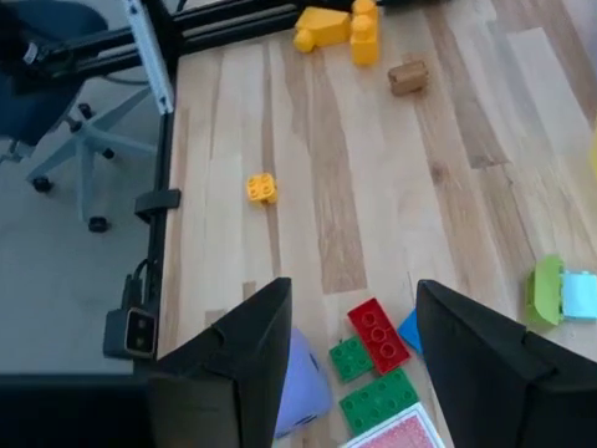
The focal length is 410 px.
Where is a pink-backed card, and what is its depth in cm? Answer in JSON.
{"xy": [412, 427], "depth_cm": 33.7}
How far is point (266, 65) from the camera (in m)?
0.575
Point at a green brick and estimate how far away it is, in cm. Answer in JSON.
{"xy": [384, 397], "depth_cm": 35.1}
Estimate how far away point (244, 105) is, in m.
0.551
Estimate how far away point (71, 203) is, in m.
1.650
